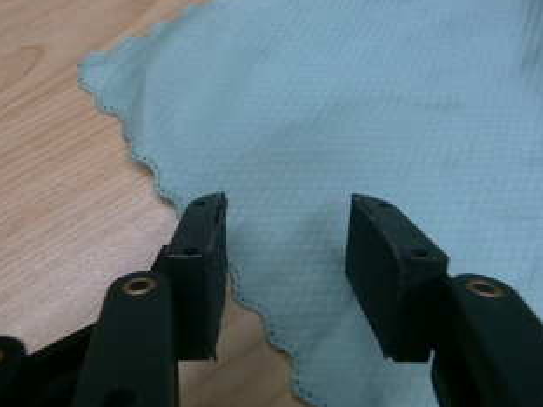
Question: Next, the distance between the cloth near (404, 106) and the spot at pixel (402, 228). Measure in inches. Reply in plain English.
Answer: The actual distance between the cloth near (404, 106) and the spot at pixel (402, 228) is close to 2.8 inches.

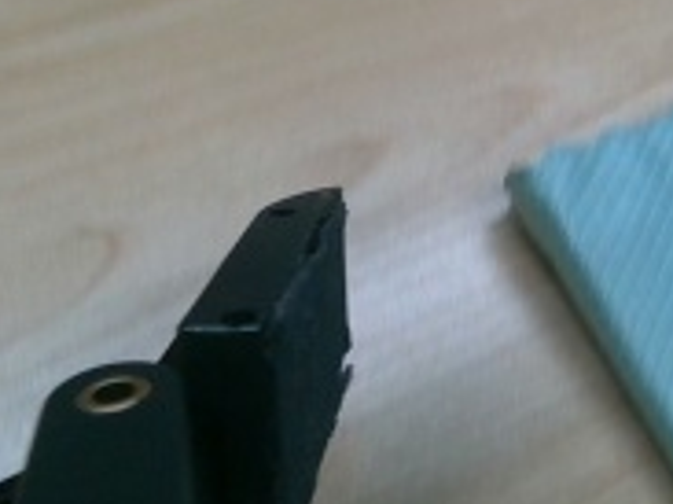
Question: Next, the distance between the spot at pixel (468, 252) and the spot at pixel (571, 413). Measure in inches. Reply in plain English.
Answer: The actual distance between the spot at pixel (468, 252) and the spot at pixel (571, 413) is close to 1.3 inches.

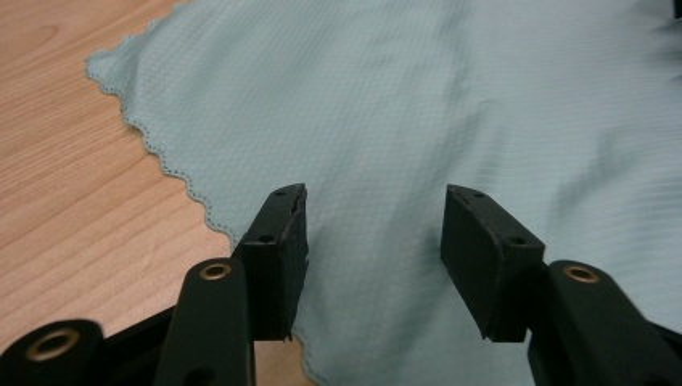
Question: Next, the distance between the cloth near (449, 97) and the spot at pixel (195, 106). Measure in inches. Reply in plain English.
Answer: The actual distance between the cloth near (449, 97) and the spot at pixel (195, 106) is close to 4.1 inches.

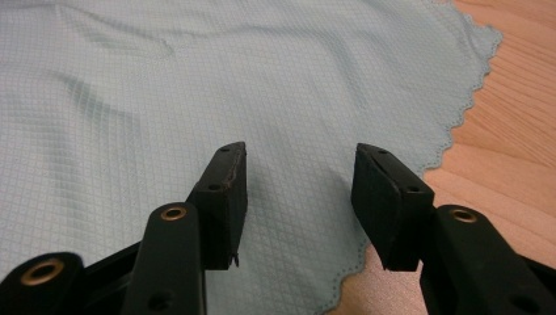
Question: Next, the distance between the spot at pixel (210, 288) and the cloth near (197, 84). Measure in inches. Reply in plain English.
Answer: The actual distance between the spot at pixel (210, 288) and the cloth near (197, 84) is close to 3.7 inches.

